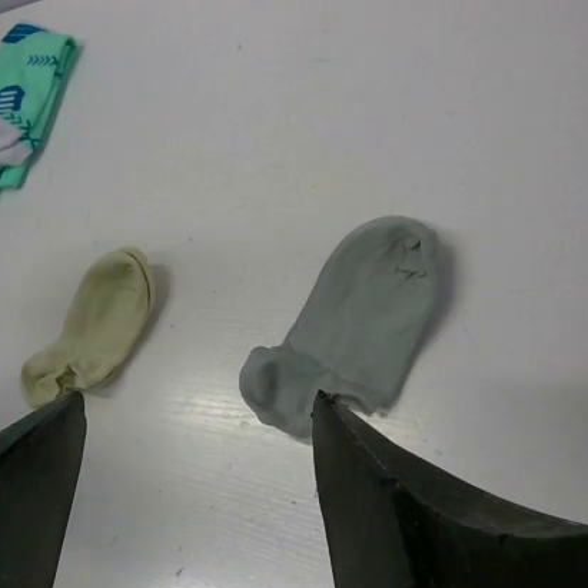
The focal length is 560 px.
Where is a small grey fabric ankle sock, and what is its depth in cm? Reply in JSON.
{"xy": [349, 346], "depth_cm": 35.9}
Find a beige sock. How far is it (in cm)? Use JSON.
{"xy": [113, 301], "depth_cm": 46.6}
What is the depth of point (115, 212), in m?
0.52
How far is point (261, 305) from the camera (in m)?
0.41
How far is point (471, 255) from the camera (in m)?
0.35
